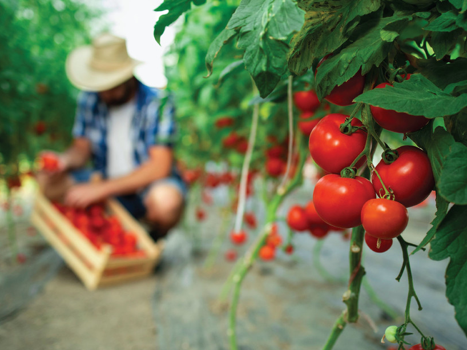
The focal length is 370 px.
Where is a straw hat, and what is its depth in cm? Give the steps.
Pixel: (100, 64)
Edge pixels: (67, 74), (141, 61)
Size in pixels = sqrt((141 - 67)^2 + (74 - 61)^2) = 75 px
Physical size: about 34.9 cm
Depth = focal length * physical size / size in pixels = 370 * 34.9 / 75 = 172.2 cm
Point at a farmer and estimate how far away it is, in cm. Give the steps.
Pixel: (119, 140)
Edge pixels: (95, 39), (155, 237)
Size in pixels = sqrt((155 - 95)^2 + (237 - 39)^2) = 207 px
Physical size: about 97.5 cm
Depth = focal length * physical size / size in pixels = 370 * 97.5 / 207 = 174.3 cm
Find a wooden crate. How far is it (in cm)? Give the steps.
Pixel: (92, 256)
Edge pixels: (31, 220), (153, 269)
Size in pixels = sqrt((153 - 31)^2 + (269 - 220)^2) = 131 px
Physical size: about 50.3 cm
Depth = focal length * physical size / size in pixels = 370 * 50.3 / 131 = 142.1 cm
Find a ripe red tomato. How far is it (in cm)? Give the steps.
Pixel: (406, 176)
Edge pixels: (373, 182), (432, 171)
Size in pixels = sqrt((432 - 373)^2 + (182 - 171)^2) = 60 px
Physical size: about 7.4 cm
Depth = focal length * physical size / size in pixels = 370 * 7.4 / 60 = 45.6 cm
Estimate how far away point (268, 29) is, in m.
0.437
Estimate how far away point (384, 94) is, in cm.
42.2
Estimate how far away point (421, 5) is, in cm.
47.5
